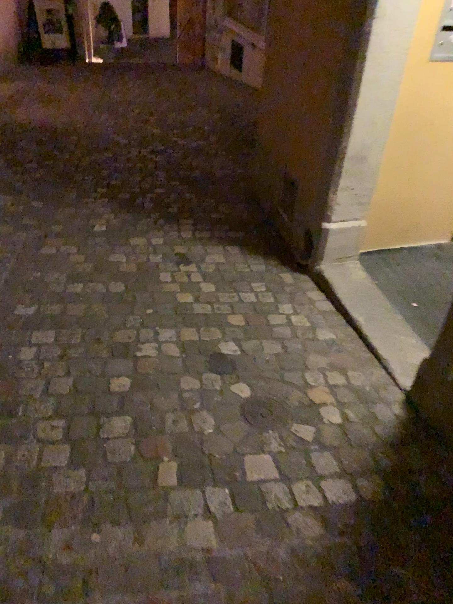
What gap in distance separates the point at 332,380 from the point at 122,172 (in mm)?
2717

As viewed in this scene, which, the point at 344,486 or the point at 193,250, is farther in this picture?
the point at 193,250

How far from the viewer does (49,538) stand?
1305 millimetres

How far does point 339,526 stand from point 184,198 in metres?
2.57

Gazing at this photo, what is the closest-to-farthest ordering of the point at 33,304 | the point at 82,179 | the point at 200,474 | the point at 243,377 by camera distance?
the point at 200,474 < the point at 243,377 < the point at 33,304 < the point at 82,179

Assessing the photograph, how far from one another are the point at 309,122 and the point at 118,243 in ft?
4.02

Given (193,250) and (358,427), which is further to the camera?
(193,250)

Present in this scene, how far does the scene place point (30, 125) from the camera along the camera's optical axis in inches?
193

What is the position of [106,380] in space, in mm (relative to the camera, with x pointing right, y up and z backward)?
(-443, -313, -1863)

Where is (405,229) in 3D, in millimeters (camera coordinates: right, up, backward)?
(985, 364, -2746)

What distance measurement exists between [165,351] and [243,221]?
4.79 feet

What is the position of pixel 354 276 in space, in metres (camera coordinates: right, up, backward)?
(0.64, 0.10, -2.51)

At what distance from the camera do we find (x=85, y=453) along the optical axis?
155cm

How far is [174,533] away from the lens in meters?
1.34

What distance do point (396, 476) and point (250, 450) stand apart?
462 mm

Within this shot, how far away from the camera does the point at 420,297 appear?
2.44 metres

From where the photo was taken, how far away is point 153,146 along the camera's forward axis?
4574 mm

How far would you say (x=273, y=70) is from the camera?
3.03 m

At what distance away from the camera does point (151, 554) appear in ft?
4.21

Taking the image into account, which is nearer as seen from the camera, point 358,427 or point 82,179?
point 358,427

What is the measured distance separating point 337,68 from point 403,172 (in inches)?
23.6

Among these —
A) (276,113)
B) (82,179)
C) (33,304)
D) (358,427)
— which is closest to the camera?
(358,427)

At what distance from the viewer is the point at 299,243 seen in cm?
274
